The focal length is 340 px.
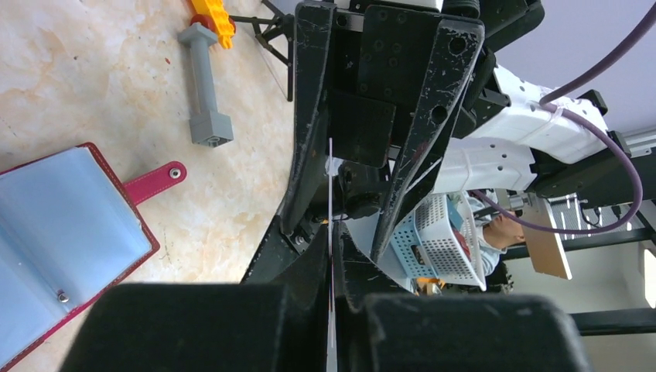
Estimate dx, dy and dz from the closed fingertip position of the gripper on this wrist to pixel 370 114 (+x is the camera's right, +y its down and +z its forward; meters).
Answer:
(0.023, -0.063, 0.053)

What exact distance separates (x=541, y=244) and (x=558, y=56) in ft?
1.89

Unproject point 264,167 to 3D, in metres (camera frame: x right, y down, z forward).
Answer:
(-0.099, -0.026, 0.477)

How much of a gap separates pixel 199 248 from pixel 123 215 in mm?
92

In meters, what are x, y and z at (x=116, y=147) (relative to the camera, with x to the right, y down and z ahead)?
(-0.188, -0.033, 0.286)

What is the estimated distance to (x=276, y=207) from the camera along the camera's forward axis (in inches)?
18.90

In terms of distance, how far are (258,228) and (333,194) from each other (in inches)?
5.13

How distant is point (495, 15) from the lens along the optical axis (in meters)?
0.22

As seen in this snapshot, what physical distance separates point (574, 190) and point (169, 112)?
0.52 m

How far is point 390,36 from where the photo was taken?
17.4cm

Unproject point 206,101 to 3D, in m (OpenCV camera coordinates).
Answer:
(-0.142, -0.095, 0.373)

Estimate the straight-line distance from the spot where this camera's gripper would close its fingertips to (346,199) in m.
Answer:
0.33

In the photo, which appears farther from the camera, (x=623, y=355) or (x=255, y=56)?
(x=623, y=355)

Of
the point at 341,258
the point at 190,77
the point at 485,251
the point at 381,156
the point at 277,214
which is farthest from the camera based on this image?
the point at 485,251

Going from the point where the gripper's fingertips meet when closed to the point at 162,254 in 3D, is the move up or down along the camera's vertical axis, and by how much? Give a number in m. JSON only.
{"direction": "down", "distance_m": 0.043}

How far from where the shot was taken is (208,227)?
1.172 ft

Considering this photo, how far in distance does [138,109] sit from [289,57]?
29.1cm

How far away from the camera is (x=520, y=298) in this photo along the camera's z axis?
0.109 feet

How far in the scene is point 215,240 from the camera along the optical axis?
36.2cm

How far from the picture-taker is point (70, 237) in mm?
230

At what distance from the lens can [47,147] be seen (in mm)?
240

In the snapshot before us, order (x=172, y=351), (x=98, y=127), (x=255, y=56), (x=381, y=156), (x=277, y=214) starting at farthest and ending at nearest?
(x=255, y=56), (x=277, y=214), (x=98, y=127), (x=381, y=156), (x=172, y=351)

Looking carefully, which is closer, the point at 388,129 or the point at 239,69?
the point at 388,129

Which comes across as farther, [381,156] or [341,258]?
[381,156]

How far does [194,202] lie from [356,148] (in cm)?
21.0

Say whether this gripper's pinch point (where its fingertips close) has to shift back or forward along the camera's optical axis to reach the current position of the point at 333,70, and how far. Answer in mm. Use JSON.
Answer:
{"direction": "forward", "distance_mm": 41}

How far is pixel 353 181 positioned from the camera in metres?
0.48
